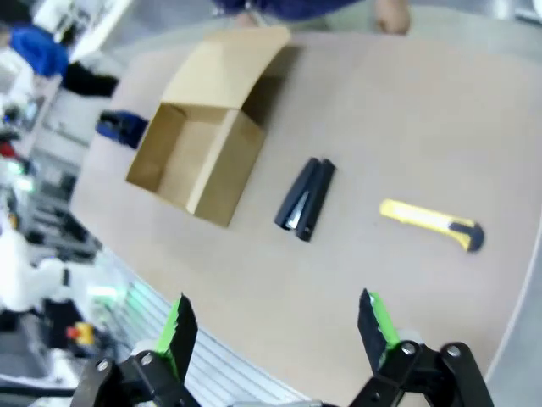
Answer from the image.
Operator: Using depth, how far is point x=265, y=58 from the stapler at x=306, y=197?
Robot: 25.9 cm
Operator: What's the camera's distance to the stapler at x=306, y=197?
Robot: 44.1 cm
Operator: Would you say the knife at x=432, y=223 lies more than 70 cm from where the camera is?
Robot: No
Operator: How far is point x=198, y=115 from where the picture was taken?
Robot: 59.7 cm
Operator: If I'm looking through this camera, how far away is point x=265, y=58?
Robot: 49.5 cm
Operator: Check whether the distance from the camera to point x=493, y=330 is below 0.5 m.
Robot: Yes
